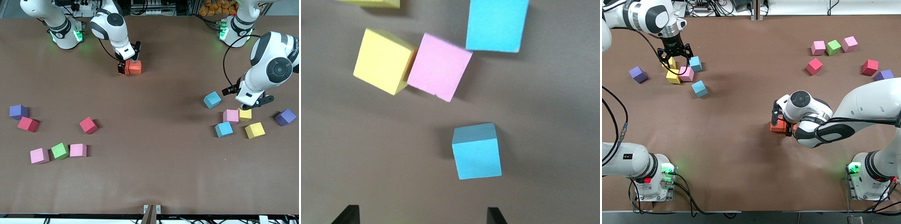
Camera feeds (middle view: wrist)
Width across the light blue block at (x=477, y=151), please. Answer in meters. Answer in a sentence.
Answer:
For the light blue block at (x=477, y=151), the width is 0.062 meters.
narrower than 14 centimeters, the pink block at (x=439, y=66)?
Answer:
Yes
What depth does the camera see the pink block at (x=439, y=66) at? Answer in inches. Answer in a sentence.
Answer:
Along the camera's viewing axis, the pink block at (x=439, y=66) is 10.1 inches out.
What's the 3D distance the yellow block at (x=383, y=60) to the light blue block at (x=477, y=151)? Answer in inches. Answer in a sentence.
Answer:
As the crow flies, the yellow block at (x=383, y=60) to the light blue block at (x=477, y=151) is 6.6 inches.
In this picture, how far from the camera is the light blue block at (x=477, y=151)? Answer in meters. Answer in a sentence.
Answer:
From the lens, the light blue block at (x=477, y=151) is about 0.296 meters away.
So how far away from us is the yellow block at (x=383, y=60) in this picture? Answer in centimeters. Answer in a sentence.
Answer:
The yellow block at (x=383, y=60) sits 26.2 centimeters from the camera.
